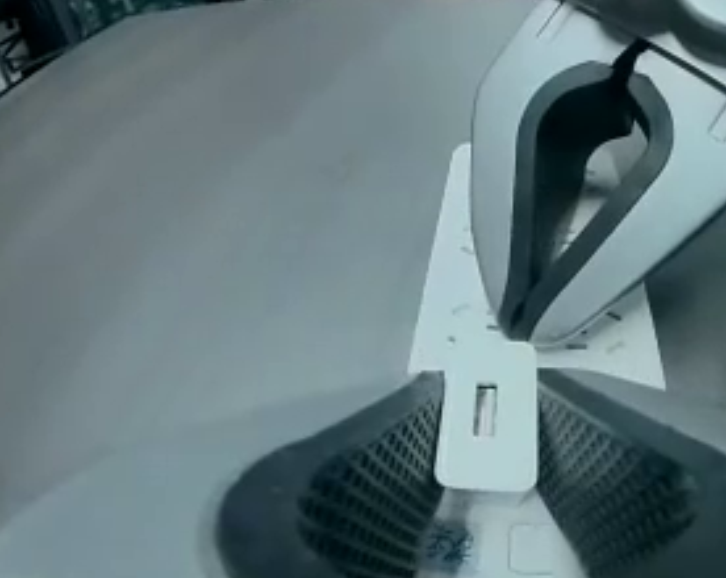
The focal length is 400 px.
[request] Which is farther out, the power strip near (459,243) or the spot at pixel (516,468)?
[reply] the power strip near (459,243)
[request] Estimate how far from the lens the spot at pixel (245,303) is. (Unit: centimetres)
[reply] 20.1cm
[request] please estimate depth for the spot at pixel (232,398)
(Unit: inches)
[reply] 6.8in
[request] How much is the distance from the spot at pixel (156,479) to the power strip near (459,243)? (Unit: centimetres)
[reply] 15.8cm
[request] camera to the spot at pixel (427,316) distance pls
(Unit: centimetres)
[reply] 15.0cm
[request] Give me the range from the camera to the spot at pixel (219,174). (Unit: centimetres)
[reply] 27.2cm
